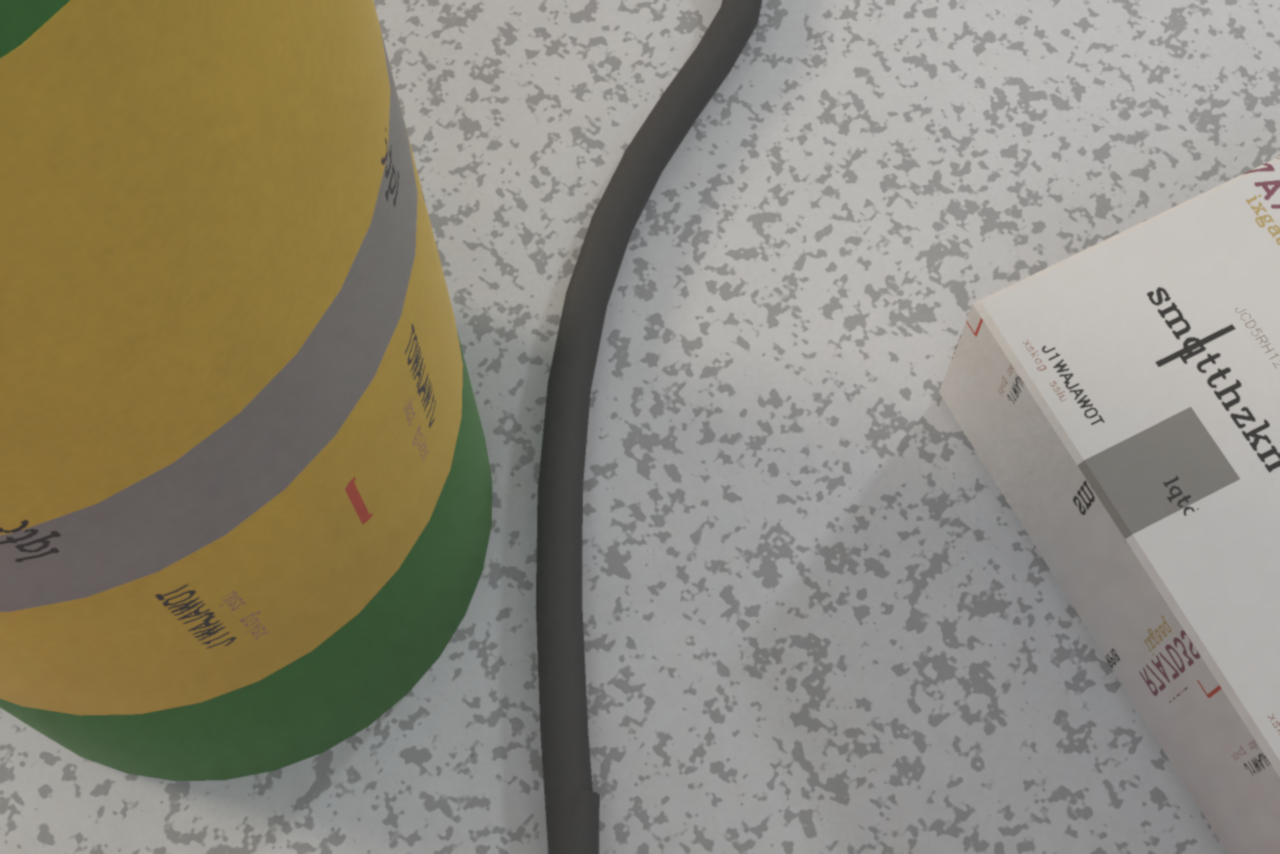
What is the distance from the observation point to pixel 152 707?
188 mm

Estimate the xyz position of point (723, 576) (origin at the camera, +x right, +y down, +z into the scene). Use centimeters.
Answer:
(1.1, 2.1, 23.7)

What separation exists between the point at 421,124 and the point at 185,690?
0.361 ft

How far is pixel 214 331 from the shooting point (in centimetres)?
12.8

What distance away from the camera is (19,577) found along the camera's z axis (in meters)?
0.145

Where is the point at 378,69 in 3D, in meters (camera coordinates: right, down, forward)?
(-0.022, -0.030, 0.144)

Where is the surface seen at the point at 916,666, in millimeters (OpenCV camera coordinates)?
(37, 32, 232)

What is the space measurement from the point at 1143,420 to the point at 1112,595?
23mm

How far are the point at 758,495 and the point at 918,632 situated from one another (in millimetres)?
29

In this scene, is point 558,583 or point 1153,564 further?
point 558,583

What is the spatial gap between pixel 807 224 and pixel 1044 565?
6.1cm

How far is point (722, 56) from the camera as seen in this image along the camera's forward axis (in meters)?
0.261

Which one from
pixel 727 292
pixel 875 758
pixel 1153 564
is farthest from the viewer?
pixel 727 292

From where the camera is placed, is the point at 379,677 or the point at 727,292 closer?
the point at 379,677

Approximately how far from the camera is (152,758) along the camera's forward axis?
21.3 centimetres

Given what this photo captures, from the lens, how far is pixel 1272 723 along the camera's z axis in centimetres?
19.8

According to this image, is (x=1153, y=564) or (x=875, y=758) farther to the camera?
(x=875, y=758)

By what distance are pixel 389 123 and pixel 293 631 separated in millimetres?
61

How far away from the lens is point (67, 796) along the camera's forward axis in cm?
22.6

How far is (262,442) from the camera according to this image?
0.479 ft

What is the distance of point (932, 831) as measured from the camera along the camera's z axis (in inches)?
8.80

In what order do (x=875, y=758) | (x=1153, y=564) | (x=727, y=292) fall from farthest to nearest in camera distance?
(x=727, y=292), (x=875, y=758), (x=1153, y=564)

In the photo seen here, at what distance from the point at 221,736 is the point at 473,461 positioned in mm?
45
